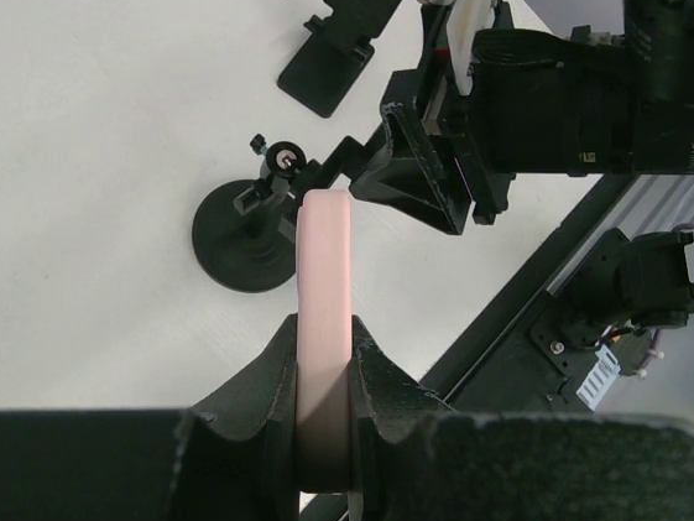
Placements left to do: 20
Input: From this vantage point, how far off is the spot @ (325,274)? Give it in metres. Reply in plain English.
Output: It's about 0.11 m away.
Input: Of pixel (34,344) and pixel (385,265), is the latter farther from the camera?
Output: yes
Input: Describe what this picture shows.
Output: A black gripper holds a long pink object with rounded corners above a pale table, with a dark stand on a round base below it and black robotic parts to the right.
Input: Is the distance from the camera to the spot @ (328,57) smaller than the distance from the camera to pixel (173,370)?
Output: no
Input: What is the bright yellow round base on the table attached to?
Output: The round base is black, not yellow, and it is attached to a jointed dark stand.
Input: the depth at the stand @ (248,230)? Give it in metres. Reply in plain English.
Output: It's roughly 0.45 m from the lens.
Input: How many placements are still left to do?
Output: There are 20 placements left to do.
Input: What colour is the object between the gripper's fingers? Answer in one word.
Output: Pink
